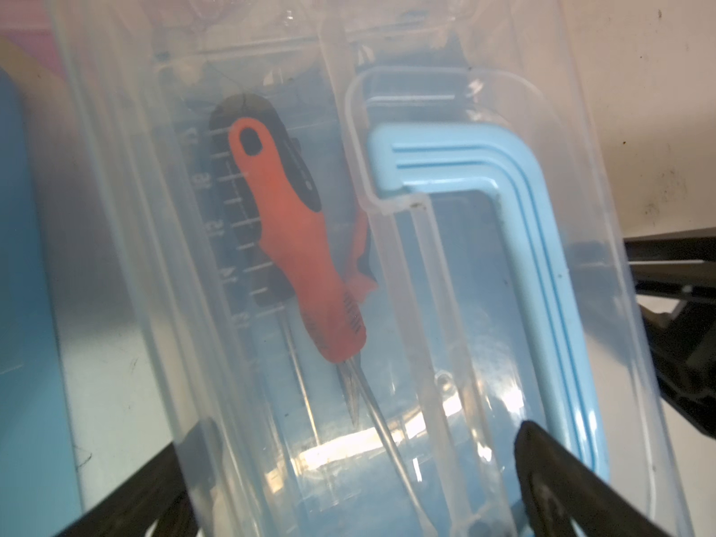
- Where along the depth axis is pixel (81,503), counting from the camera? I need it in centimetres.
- approx. 17.0 cm
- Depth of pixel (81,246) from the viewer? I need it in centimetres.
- approx. 17.1 cm
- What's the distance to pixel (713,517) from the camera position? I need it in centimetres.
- approx. 26.0 cm
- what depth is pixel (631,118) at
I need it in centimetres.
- approx. 25.4 cm
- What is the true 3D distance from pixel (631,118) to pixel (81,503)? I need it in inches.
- approx. 18.4 in
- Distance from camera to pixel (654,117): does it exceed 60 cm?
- no
